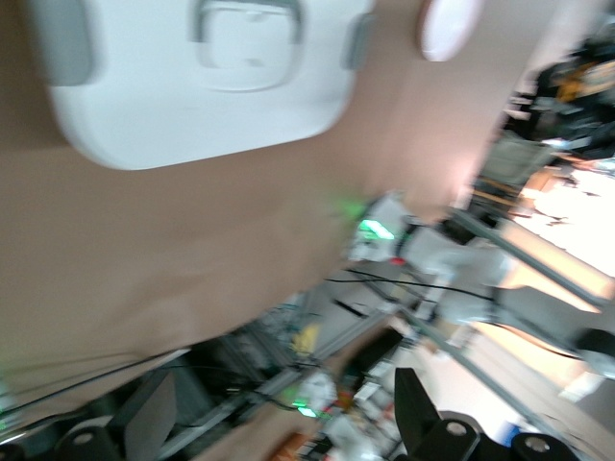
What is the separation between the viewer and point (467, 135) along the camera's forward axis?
4.275 ft

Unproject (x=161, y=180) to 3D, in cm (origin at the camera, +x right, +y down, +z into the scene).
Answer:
(-22.3, -8.2, 55.6)

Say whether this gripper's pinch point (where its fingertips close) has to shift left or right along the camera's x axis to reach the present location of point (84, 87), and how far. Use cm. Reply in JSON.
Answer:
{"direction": "left", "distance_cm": 16.2}

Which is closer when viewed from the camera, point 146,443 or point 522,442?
point 522,442

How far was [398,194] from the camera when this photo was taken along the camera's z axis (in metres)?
1.175

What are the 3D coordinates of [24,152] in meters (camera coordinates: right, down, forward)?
(-0.322, -0.093, 0.415)

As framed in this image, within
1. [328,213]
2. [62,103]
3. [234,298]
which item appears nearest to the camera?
[62,103]

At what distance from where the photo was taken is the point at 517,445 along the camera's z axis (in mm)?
96

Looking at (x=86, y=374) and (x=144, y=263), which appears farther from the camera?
(x=86, y=374)

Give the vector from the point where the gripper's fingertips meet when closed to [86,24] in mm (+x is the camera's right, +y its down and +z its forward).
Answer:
(-147, -210, 95)

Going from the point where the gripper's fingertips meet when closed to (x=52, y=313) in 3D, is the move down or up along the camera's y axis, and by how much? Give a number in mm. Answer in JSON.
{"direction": "down", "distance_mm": 57}

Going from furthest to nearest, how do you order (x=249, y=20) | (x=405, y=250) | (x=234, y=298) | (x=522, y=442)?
(x=405, y=250) > (x=234, y=298) > (x=249, y=20) > (x=522, y=442)

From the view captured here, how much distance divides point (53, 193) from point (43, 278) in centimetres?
13.4

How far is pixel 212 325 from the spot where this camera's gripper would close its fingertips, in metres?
0.754

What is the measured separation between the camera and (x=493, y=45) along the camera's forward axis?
1050mm

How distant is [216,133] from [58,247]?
298mm

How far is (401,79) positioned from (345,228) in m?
0.414

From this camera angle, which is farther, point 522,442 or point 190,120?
point 190,120

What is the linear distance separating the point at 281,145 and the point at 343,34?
28.5 cm

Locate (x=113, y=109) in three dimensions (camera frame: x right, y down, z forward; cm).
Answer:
(-16.2, -10.4, 30.5)

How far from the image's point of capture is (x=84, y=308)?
0.590 meters

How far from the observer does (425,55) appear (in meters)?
0.841

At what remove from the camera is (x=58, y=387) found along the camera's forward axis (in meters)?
0.646

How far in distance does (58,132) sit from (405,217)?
33.93 inches

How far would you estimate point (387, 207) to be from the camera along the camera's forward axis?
1069 mm

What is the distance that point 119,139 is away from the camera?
1.058 feet

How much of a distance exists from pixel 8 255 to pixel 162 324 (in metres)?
0.330
